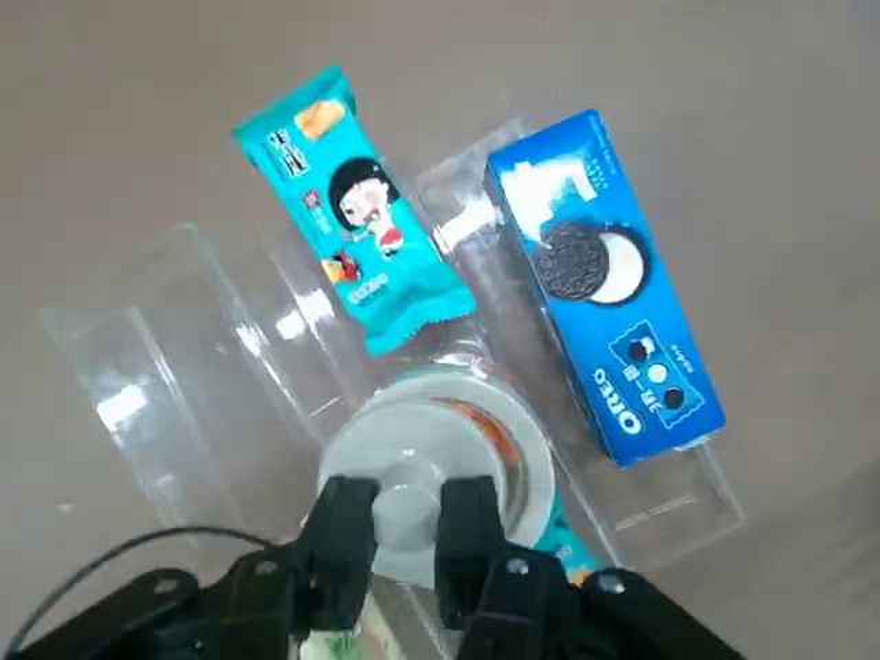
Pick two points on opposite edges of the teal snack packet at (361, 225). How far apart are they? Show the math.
Actual size ≈ 11.7 cm
Edge pixels: (285, 98), (421, 325)
Apparent size = sqrt((421 - 285)^2 + (325 - 98)^2) = 265 px
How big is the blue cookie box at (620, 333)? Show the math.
Actual size ≈ 17.3 cm
Edge pixels: (537, 133), (669, 449)
Apparent size = sqrt((669 - 537)^2 + (449 - 133)^2) = 342 px
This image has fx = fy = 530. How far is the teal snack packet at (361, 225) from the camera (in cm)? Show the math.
Depth = focal length * actual size / apparent size = 530 * 11.7 / 265 = 23.4 cm
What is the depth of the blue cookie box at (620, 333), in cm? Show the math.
Depth = focal length * actual size / apparent size = 530 * 17.3 / 342 = 26.8 cm
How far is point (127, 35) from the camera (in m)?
0.35
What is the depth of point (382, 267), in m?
0.23
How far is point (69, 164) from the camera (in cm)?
35.9
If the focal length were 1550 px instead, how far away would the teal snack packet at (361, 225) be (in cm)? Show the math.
Depth = focal length * actual size / apparent size = 1550 * 11.7 / 265 = 68.4 cm
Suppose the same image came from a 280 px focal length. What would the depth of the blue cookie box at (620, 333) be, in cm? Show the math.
Depth = focal length * actual size / apparent size = 280 * 17.3 / 342 = 14.2 cm
